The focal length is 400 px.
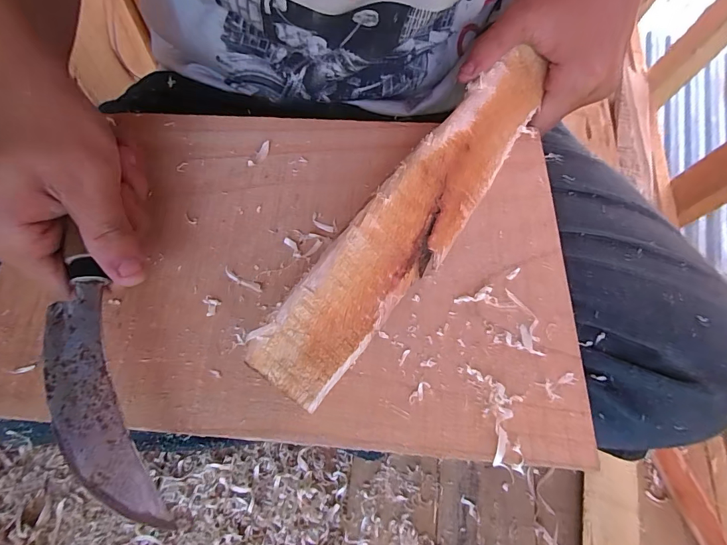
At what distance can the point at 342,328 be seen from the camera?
0.628ft

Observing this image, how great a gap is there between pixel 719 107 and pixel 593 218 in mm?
1769

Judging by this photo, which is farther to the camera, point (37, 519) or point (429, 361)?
point (37, 519)

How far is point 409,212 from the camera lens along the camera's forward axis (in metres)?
0.212

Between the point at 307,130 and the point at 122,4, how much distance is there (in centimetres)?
38.0

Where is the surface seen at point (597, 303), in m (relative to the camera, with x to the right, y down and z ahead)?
(0.136, 0.017, 0.241)

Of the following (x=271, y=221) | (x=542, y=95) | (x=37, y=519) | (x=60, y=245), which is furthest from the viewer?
(x=37, y=519)

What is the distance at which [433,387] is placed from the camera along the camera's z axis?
0.674 ft

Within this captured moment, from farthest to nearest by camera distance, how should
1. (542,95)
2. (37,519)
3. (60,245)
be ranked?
(37,519), (542,95), (60,245)

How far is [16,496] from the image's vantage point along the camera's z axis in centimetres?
36.1

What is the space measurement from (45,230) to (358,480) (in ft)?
1.115

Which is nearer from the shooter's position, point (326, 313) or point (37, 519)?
point (326, 313)

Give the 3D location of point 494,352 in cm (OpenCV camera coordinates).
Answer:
(6.8, 4.1, 21.4)

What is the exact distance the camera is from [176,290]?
0.728ft

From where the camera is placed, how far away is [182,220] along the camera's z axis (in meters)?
0.237

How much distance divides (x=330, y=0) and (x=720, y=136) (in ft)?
5.986

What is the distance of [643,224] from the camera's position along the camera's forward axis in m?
0.263

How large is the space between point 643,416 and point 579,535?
23.0 cm

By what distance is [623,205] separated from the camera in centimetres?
27.3

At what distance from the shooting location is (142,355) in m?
0.206

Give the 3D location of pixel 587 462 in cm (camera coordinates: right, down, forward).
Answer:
(10.2, 8.7, 19.3)

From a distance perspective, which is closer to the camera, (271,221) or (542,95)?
(271,221)

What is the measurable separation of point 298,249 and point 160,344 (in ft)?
0.297
